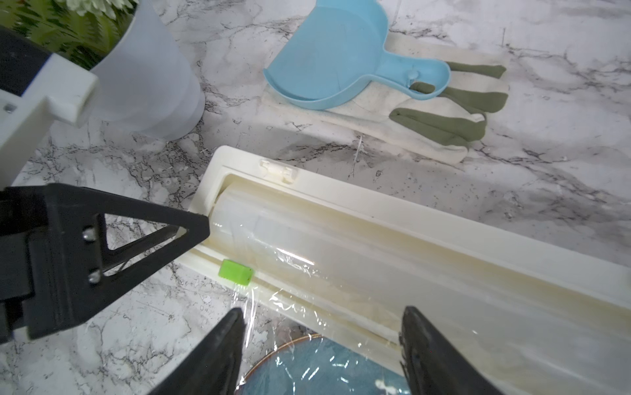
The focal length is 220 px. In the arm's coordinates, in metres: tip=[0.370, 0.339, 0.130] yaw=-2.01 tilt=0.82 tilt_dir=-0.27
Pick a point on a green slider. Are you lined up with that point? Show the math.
Green slider: at (233, 270)
Where the gripper would land, going straight down: (331, 309)
Error right in the image ≈ -0.067 m
Error up in the image ≈ 0.021 m
Image right, in the arm's axes = (cos(yaw), sin(yaw)) = (cos(-2.01), sin(-2.01)) = (-0.425, -0.905)
Image up, in the arm's axes = (-sin(yaw), cos(yaw)) = (0.905, -0.425)
Move = error right * image right + error up * image up = -0.067 * (-0.425, -0.905) + 0.021 * (0.905, -0.425) = (0.047, 0.052) m
New position = tip + move = (0.370, 0.339) + (0.047, 0.052) = (0.417, 0.391) m
Distance to move = sqrt(0.047^2 + 0.052^2) = 0.070 m
Lined up (within 0.02 m)? 0.070 >= 0.02, so no
